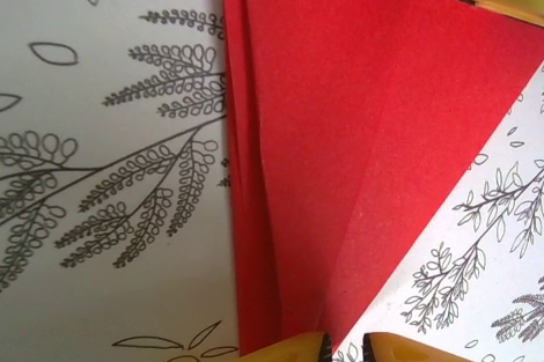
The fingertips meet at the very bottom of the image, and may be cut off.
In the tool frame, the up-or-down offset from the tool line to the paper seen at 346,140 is 1.6 in up.
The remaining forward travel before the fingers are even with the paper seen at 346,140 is 0.6 in.
